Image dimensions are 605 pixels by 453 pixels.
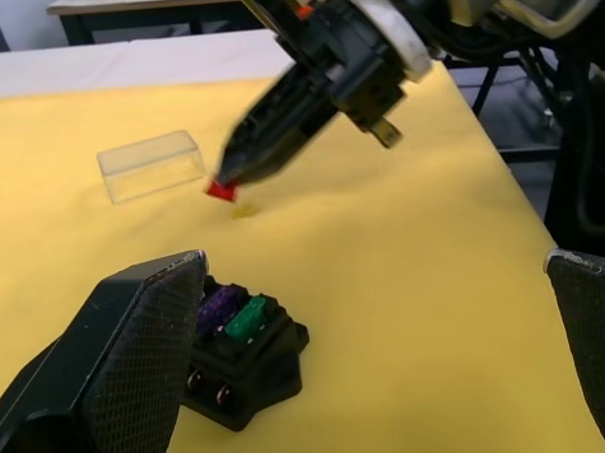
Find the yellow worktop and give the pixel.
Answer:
[432, 256]

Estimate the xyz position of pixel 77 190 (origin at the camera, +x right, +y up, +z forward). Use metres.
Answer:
(-0.143, 0.023, 0.326)

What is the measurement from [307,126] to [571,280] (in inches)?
6.37

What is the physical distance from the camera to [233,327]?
162 millimetres

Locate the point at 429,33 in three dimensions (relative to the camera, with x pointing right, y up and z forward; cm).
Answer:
(5.6, 8.4, 21.6)

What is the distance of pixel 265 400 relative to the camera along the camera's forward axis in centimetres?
17.1

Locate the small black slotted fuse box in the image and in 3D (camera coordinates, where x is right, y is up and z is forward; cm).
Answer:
[242, 355], at (-1.9, -4.1, 16.0)

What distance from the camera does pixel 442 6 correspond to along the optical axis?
0.212 metres

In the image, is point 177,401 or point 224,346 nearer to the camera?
point 177,401

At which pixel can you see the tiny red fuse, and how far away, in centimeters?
[222,188], 26.1 centimeters

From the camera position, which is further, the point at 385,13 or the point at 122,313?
the point at 385,13

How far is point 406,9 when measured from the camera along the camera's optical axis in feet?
0.677

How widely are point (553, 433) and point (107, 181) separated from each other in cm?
28.2

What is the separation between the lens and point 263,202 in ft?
0.912

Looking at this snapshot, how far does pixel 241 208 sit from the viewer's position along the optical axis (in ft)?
0.907

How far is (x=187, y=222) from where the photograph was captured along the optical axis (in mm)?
277

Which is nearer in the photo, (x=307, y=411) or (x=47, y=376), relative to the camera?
(x=47, y=376)

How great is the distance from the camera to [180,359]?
0.287 feet

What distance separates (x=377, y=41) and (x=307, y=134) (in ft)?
0.179

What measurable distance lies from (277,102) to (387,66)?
55 mm
